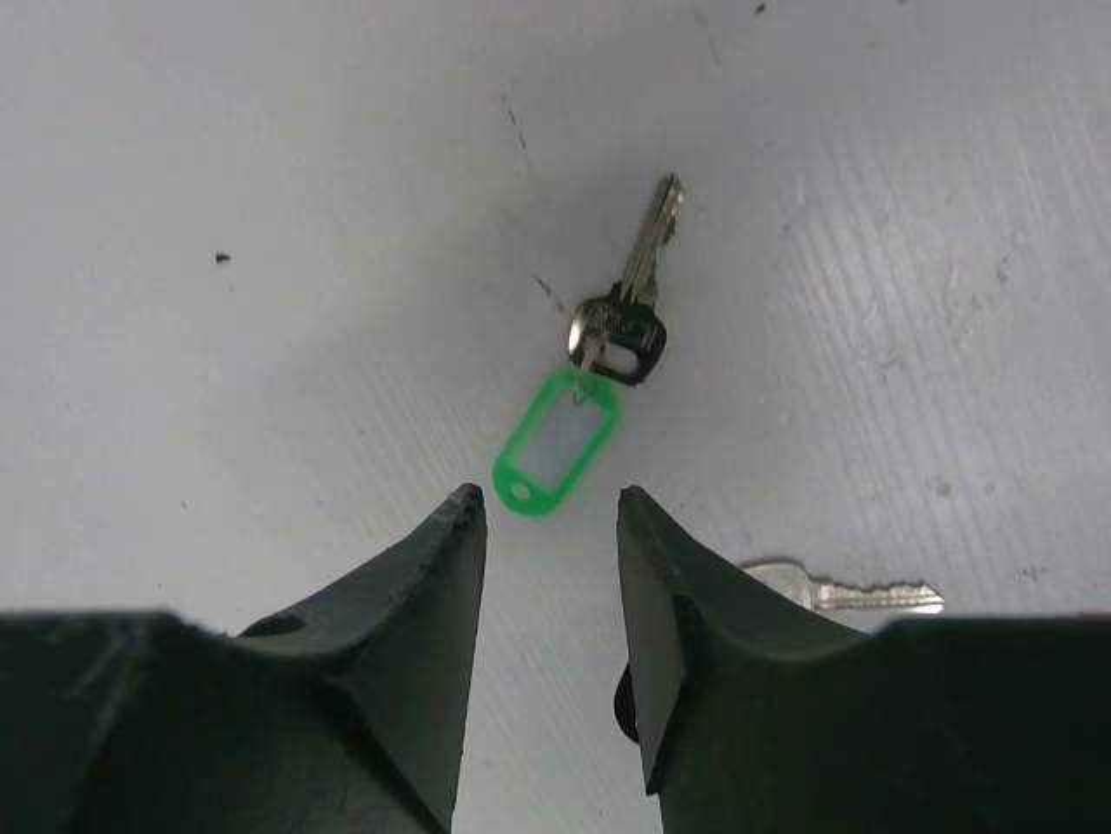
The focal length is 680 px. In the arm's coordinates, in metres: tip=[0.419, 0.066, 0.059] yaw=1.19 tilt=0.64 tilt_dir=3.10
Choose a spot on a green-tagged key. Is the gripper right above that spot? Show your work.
Green-tagged key: pixel (559, 443)
Going straight down, the gripper lands at: (589, 445)
Offset right in the picture ≈ -0.009 m
Offset up in the picture ≈ 0.000 m
Picture right, in the arm's axes = (cos(yaw), sin(yaw)) = (cos(1.19), sin(1.19)) = (0.372, 0.928)
Picture up, in the arm's axes = (-sin(yaw), cos(yaw)) = (-0.928, 0.372)
Move = offset right × picture right + offset up × picture up = -0.009 × (0.372, 0.928) + 0.000 × (-0.928, 0.372) = (-0.003, -0.008) m
New position = tip + move = (0.419, 0.066) + (-0.003, -0.008) = (0.416, 0.058) m
Length of the move = √((-0.003)² + (-0.008)²) = 0.009 m
Lined up (within 0.02 m)? 0.009 < 0.02, so yes
